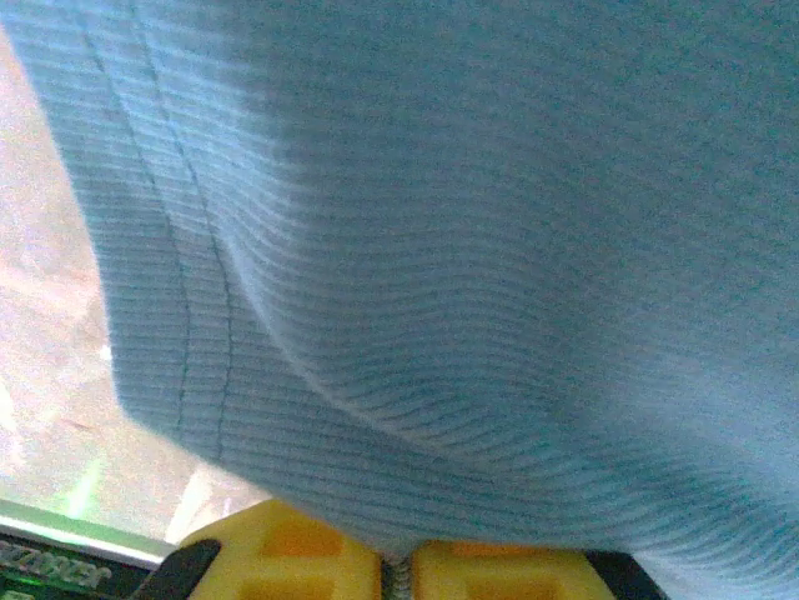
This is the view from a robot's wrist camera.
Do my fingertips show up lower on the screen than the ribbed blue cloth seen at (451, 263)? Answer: yes
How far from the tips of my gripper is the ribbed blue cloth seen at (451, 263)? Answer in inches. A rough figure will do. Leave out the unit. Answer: 2
